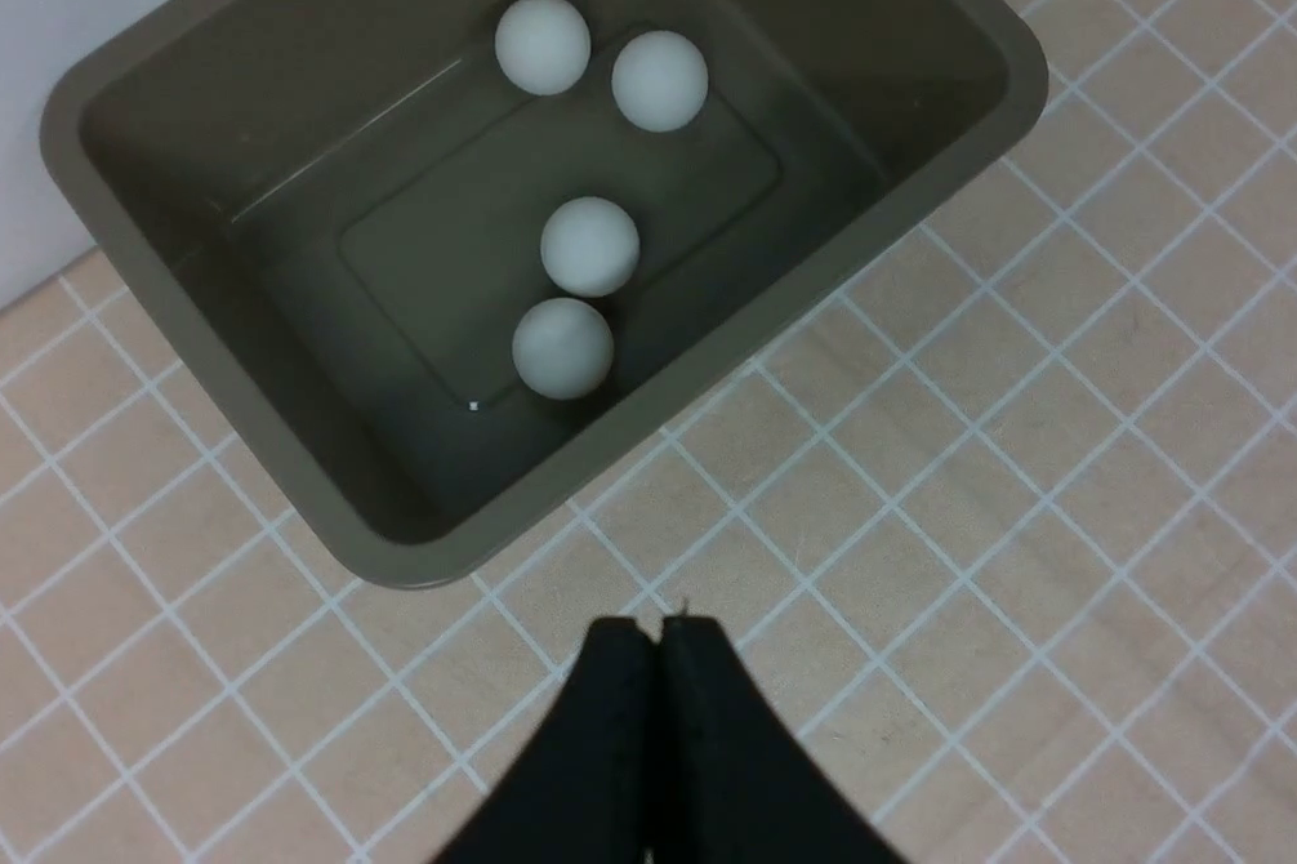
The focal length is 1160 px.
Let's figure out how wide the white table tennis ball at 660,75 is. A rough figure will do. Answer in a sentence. Side to side, the width of the white table tennis ball at 660,75 is about 4cm.
